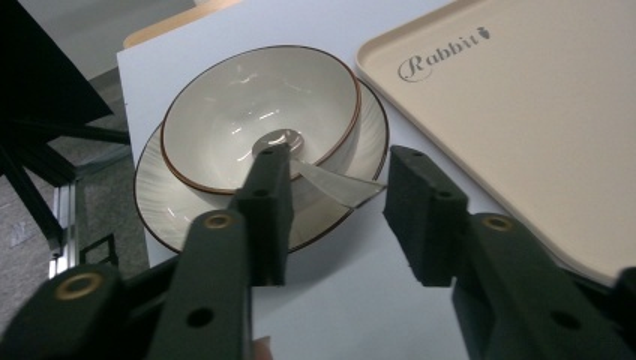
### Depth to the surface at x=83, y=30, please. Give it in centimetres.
149.9 centimetres

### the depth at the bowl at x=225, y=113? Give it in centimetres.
22.3 centimetres

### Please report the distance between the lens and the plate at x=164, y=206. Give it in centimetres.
22.0 centimetres

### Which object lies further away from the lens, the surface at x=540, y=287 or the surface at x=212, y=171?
the surface at x=212, y=171

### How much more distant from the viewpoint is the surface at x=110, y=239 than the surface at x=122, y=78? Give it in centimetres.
71.5 centimetres

